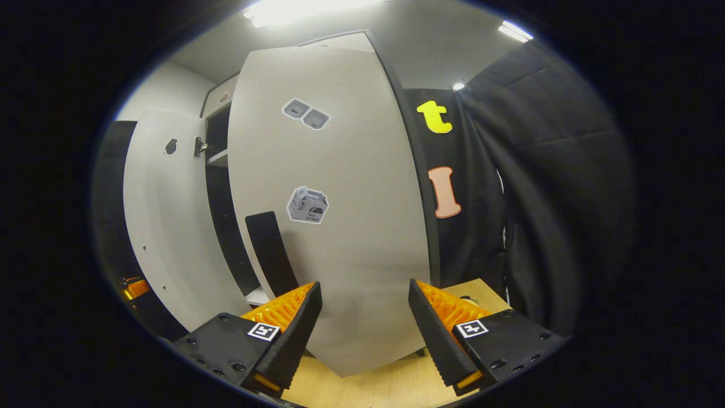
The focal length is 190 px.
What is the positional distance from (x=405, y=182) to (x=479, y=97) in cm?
105.7

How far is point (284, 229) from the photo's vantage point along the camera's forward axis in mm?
218

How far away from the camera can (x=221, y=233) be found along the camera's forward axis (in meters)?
0.371

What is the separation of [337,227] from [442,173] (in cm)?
84.5

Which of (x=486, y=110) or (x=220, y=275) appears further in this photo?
(x=486, y=110)

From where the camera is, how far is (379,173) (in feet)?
0.732

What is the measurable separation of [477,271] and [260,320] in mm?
1123

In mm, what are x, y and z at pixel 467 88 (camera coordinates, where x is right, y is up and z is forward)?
(674, 877, 771)

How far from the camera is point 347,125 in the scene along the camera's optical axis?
0.218 meters

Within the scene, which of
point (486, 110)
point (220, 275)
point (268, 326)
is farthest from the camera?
point (486, 110)

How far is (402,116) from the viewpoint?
21.3cm

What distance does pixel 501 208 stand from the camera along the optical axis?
759 millimetres

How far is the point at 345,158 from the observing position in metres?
0.220

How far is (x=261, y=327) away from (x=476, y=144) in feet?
3.914

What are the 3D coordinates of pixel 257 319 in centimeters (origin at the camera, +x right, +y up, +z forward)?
(-6.2, -7.4, 7.3)

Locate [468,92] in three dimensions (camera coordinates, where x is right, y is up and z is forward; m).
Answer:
(0.674, 0.843, 0.775)

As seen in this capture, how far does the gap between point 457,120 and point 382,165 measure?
1079 mm

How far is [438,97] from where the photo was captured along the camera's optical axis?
0.924 meters

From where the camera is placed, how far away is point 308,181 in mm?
218

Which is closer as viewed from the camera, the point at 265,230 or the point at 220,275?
the point at 265,230

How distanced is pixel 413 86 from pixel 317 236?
1.270 m

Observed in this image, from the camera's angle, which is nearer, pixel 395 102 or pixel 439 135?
pixel 395 102

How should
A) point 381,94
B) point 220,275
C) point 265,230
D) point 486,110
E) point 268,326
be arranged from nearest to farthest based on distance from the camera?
1. point 268,326
2. point 265,230
3. point 381,94
4. point 220,275
5. point 486,110
